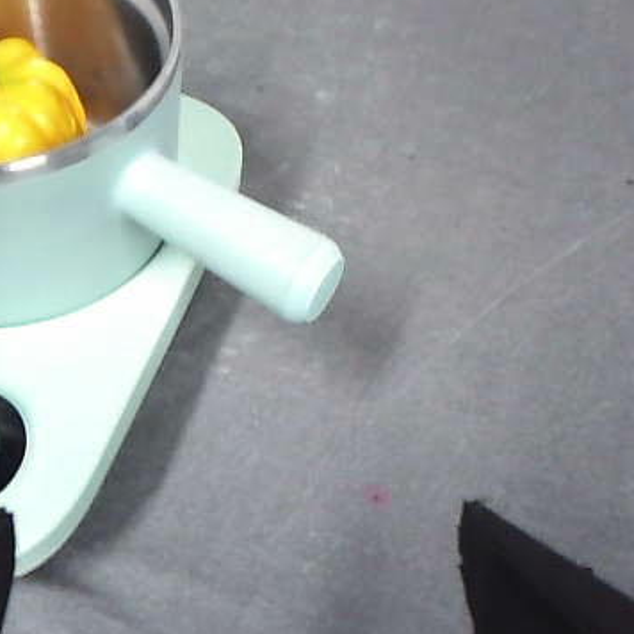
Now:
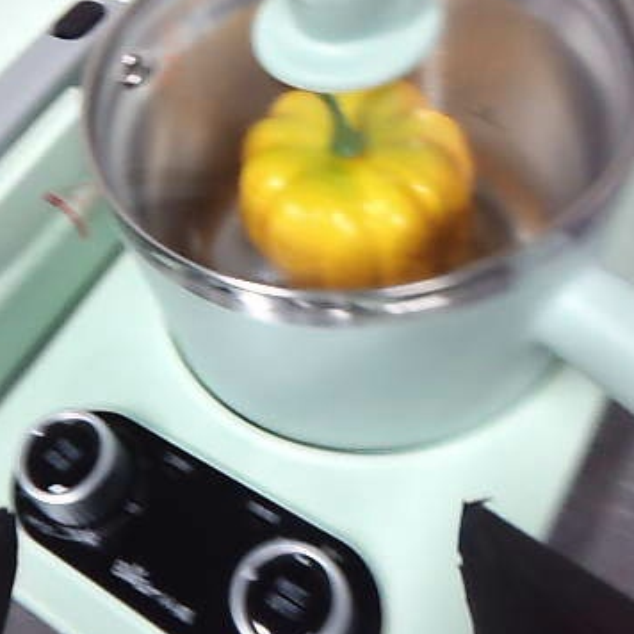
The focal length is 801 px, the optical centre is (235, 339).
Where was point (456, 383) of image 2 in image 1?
[66, 249]
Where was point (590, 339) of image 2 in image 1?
[149, 200]
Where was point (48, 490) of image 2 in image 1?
out of view
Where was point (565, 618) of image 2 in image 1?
on the gripper
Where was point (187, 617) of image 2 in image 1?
out of view
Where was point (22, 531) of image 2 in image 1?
out of view
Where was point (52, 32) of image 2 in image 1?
out of view
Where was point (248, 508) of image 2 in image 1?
out of view
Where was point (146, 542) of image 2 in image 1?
out of view
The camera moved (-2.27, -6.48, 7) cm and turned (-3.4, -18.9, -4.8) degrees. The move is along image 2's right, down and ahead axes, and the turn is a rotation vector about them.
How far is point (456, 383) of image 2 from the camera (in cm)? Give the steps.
Same point in image 1: (66, 249)
Lens distortion: small
With the camera's turn undone = (66, 249) rotated by (3.4, 18.9, 4.8) degrees = (343, 199)
Shift in y = 199 - 383 = -184 px
Pixels from centre = 199 - 339 = -140 px
Depth = (focal length * move down - pixels from centre * move ahead) / shift = (801 * (-6.48) - (-140) * 7) / (-184) = (-5190.48 - (-980)) / (-184) = -4210.48 / (-184) = 22.9 cm
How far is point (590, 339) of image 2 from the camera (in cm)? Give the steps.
Same point in image 1: (149, 200)
Lens distortion: small
With the camera's turn undone = (149, 200) rotated by (3.4, 18.9, 4.8) degrees = (432, 151)
Shift in y = 151 - 339 = -188 px
Pixels from centre = 151 - 339 = -188 px
Depth = (focal length * move down - pixels from centre * move ahead) / shift = (801 * (-6.48) - (-188) * 7) / (-188) = (-5190.48 - (-1316)) / (-188) = -3874.48 / (-188) = 20.6 cm
